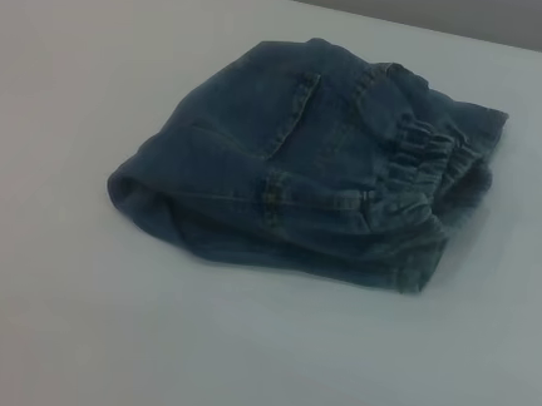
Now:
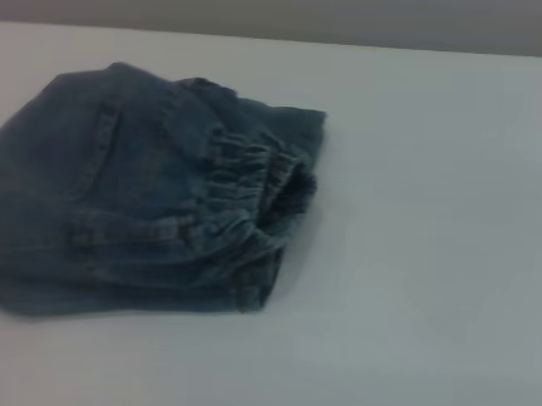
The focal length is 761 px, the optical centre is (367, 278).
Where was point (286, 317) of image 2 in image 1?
[441, 305]
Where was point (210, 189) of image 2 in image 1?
[390, 170]
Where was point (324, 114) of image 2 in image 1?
[505, 115]
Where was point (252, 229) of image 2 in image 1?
[430, 214]
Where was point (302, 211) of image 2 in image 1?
[473, 205]
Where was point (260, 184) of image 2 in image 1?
[439, 173]
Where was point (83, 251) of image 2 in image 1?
[268, 208]
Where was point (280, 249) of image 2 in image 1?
[446, 239]
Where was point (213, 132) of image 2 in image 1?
[403, 117]
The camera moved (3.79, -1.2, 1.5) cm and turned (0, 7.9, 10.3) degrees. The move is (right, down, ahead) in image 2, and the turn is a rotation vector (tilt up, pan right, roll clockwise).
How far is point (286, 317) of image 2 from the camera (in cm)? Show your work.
Same point in image 1: (441, 305)
Lens distortion: small
With the camera's turn undone = (441, 305) rotated by (0, -7.9, -10.3) degrees = (340, 301)
Parallax in x = 340 - 286 = 54 px
Pixels from centre = 340 - 367 = -27 px
Depth = (focal length · move right - pixels from centre · move ahead) / parallax = (761 · 3.79 - (-27) · 1.5) / 54 = (2884.19 - (-40.5)) / 54 = 2924.69 / 54 = 54.2 cm
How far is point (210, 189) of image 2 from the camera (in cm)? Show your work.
Same point in image 1: (390, 170)
Lens distortion: small
With the camera's turn undone = (390, 170) rotated by (0, -7.9, -10.3) degrees = (265, 176)
Parallax in x = 265 - 210 = 55 px
Pixels from centre = 265 - 367 = -102 px
Depth = (focal length · move right - pixels from centre · move ahead) / parallax = (761 · 3.79 - (-102) · 1.5) / 55 = (2884.19 - (-153)) / 55 = 3037.19 / 55 = 55.2 cm
